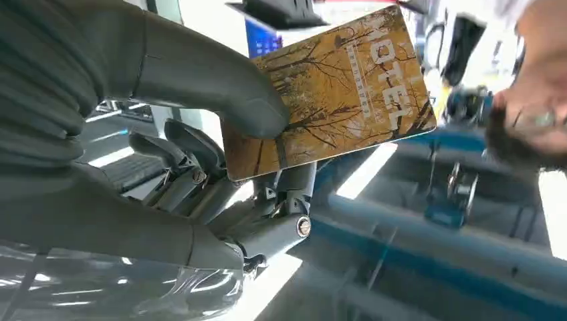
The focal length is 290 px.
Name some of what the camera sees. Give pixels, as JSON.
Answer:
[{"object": "card", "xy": [327, 90]}]

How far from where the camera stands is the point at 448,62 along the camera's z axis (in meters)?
1.703

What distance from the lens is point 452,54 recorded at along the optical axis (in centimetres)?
166.7

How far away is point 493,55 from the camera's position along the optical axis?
1562 millimetres
